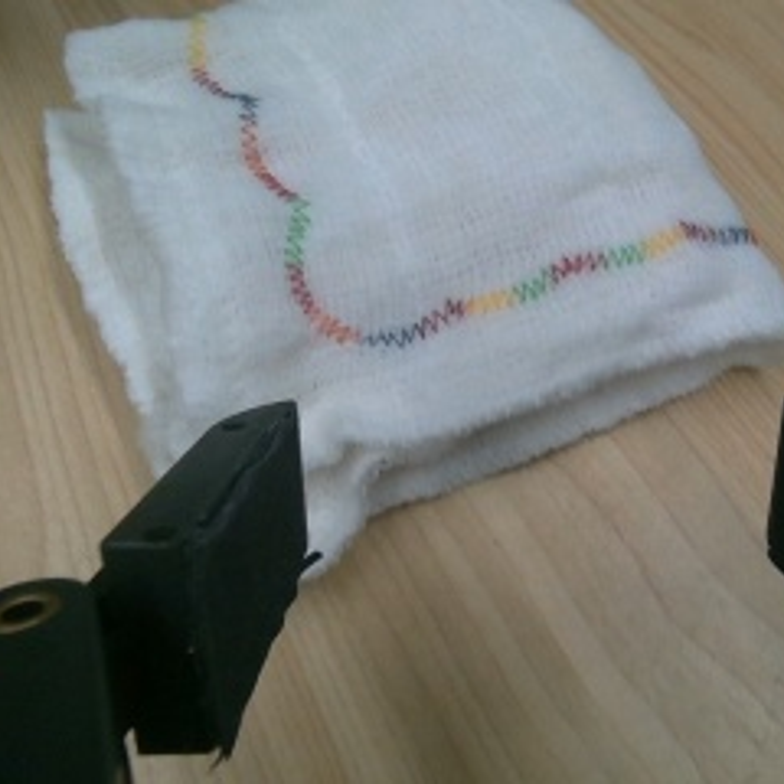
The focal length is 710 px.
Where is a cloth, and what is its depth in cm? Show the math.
Position in the image: (400, 227)
Opposite edges: (107, 342), (656, 90)
Span in the image = √((656 - 107)² + (342 - 90)²) = 604 px
Actual span ≈ 13.9 cm
Depth = focal length × actual span / span in the image = 710 × 13.9 / 604 = 16.3 cm
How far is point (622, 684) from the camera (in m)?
0.14
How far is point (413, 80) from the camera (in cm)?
16.6
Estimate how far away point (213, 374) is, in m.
0.14
